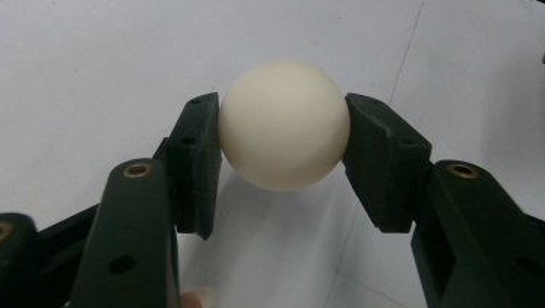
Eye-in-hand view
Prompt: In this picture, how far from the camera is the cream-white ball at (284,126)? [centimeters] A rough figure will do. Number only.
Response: 7

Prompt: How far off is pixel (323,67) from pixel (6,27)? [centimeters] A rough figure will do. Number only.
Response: 15

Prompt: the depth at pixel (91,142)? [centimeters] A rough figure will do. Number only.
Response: 12

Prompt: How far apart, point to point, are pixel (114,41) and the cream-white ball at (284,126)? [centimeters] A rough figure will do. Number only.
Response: 12

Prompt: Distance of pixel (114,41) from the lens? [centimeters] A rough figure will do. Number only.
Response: 15

